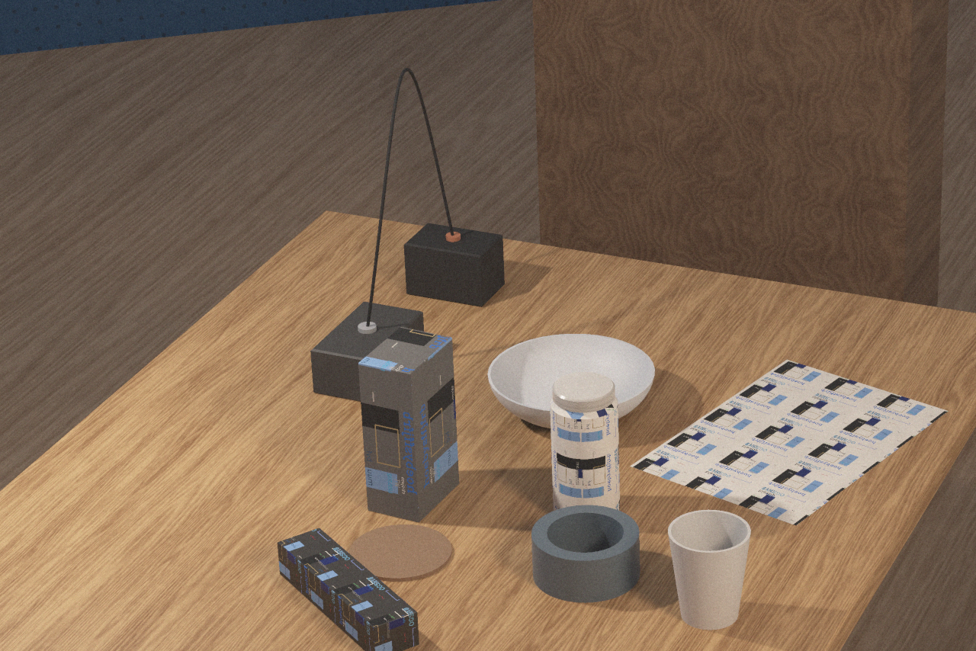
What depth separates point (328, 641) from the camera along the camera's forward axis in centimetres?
276.4

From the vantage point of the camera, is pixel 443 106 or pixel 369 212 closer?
pixel 369 212

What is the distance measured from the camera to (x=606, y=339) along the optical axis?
3207mm

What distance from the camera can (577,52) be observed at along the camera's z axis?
4.221 meters

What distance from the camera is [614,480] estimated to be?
2.923 metres

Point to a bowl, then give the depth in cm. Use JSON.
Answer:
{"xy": [560, 356], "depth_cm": 321.7}

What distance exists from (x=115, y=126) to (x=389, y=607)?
294.3 cm

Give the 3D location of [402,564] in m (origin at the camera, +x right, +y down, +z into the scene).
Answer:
(-0.086, 0.239, 2.877)

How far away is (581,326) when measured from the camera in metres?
3.339

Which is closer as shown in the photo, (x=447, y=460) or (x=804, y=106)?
(x=447, y=460)

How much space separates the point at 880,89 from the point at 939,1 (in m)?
0.168

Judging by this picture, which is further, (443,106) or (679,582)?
(443,106)

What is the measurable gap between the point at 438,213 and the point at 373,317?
74.22 inches

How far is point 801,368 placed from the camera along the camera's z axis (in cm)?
322.5

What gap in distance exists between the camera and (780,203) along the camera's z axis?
13.741ft

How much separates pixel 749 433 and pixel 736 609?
373 mm

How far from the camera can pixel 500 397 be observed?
10.169 feet

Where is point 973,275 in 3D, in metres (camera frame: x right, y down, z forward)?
(0.815, -0.084, 4.828)

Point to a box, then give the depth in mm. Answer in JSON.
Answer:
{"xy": [409, 424], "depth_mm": 2906}
